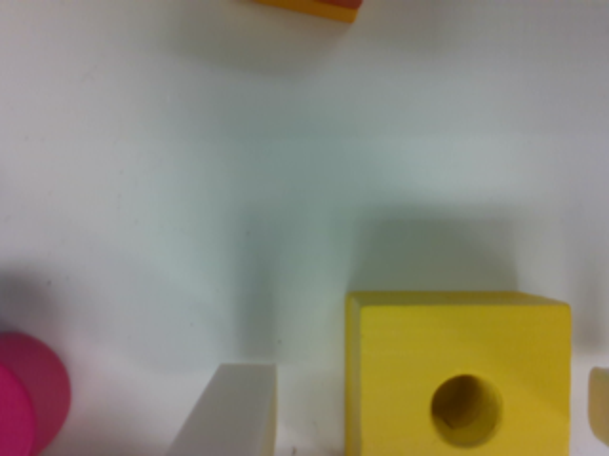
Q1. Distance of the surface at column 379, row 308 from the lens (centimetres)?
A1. Roughly 13.8 centimetres

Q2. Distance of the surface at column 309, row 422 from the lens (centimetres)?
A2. Roughly 16.6 centimetres

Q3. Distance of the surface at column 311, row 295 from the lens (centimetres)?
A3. Roughly 16.6 centimetres

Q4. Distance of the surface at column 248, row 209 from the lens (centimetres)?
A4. Roughly 16.5 centimetres

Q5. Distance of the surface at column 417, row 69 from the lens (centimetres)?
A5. Roughly 16.7 centimetres

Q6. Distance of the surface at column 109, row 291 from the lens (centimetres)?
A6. Roughly 16.4 centimetres

